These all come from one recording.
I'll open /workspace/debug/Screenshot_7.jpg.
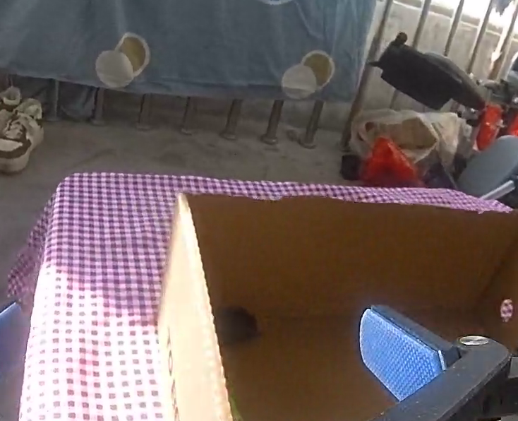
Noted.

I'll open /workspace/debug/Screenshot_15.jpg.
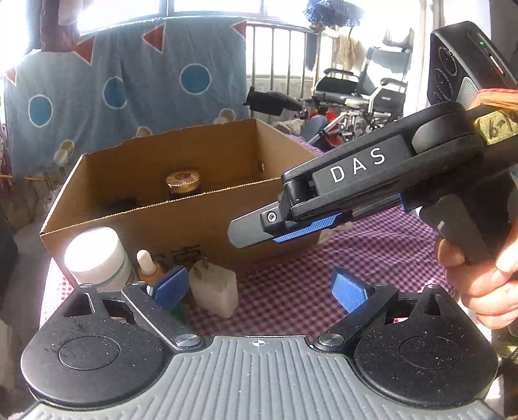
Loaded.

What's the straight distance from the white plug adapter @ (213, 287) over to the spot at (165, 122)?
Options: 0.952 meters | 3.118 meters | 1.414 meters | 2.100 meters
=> 1.414 meters
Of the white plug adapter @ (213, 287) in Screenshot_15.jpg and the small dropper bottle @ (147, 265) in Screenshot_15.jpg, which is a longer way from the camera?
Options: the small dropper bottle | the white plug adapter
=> the white plug adapter
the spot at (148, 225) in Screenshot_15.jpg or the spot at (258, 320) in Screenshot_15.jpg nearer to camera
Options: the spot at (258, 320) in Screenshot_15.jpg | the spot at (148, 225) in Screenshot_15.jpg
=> the spot at (148, 225) in Screenshot_15.jpg
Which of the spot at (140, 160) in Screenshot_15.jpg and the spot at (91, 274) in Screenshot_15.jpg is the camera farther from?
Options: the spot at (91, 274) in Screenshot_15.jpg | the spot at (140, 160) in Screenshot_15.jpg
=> the spot at (140, 160) in Screenshot_15.jpg
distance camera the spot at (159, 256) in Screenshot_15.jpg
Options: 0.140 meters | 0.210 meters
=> 0.210 meters
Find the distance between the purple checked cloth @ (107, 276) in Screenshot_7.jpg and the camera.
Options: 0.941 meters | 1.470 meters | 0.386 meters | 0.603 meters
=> 0.386 meters
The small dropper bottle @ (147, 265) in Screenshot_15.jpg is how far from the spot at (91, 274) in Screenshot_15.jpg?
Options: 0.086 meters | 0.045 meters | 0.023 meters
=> 0.045 meters
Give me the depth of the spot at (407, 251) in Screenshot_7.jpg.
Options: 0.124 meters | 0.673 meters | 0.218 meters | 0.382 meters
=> 0.382 meters
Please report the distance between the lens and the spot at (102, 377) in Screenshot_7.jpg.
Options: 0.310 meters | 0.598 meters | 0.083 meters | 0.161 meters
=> 0.310 meters
